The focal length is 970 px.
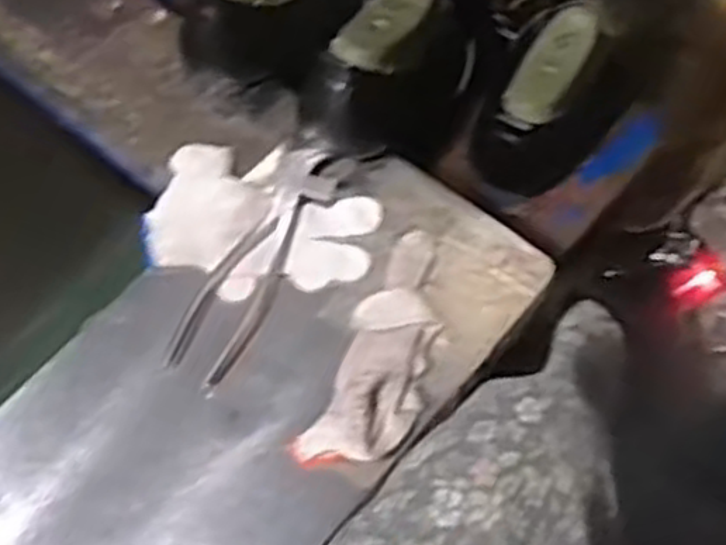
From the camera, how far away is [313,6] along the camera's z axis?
0.882 meters

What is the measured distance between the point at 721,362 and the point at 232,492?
63.8 centimetres

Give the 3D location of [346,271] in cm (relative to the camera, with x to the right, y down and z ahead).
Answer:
(-1.1, -0.1, 67.7)

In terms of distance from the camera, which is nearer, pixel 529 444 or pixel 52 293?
pixel 529 444

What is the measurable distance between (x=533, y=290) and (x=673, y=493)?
52.2cm

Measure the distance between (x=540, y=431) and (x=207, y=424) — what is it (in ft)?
0.688

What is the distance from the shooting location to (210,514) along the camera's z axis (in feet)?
1.981

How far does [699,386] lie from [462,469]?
0.579m

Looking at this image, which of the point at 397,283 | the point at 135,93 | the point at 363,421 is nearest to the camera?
the point at 363,421

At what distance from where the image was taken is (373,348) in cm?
63.7

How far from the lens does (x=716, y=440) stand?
1.059m

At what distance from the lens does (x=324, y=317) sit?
0.667m

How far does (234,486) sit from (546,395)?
20.3 cm

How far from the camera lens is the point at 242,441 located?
62.3 cm

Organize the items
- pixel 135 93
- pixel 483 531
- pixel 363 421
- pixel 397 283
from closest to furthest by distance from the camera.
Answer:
pixel 483 531
pixel 363 421
pixel 397 283
pixel 135 93

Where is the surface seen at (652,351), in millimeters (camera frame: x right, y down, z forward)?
(311, 85, 1052)

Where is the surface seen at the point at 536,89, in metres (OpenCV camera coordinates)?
(0.132, -0.139, 0.737)

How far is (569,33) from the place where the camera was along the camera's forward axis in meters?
0.753

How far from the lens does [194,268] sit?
2.171 feet

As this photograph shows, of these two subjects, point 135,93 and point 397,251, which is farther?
point 135,93

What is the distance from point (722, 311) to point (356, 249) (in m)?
0.465

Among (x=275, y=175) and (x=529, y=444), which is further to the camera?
(x=275, y=175)

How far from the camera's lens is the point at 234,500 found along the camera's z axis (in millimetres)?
607
